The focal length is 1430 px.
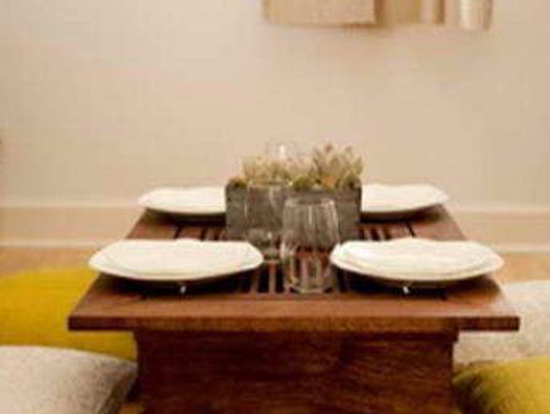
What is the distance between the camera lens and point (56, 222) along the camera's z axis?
13.9ft

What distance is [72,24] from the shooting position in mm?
4135

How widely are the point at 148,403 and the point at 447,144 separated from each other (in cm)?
221

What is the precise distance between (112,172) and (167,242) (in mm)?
1860

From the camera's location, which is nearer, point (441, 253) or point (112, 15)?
point (441, 253)

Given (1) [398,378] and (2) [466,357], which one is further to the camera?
(2) [466,357]

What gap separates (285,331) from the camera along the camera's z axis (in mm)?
2115

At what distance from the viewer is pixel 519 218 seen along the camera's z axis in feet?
13.8

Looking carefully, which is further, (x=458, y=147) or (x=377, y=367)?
(x=458, y=147)

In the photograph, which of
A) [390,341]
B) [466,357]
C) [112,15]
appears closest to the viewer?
[390,341]

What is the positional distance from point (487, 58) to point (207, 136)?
844 mm

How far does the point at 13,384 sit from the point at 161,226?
562 millimetres

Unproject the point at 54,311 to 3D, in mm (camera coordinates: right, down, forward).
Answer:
(-433, 205, 2820)

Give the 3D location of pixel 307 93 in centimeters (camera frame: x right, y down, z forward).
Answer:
(9, -33, 418)

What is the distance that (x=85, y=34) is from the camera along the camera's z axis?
414cm

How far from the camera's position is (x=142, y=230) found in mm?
2714

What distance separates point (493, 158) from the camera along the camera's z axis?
4.20 metres

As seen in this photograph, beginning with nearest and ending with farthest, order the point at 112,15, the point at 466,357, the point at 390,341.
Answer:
the point at 390,341 → the point at 466,357 → the point at 112,15

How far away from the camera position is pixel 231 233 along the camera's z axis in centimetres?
260

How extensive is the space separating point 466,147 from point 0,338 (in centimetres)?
186

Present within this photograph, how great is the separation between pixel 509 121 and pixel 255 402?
2225 mm

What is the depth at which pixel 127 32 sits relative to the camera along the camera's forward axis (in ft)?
13.6

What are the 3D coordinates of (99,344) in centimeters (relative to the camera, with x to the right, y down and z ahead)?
(-33, 26, 272)
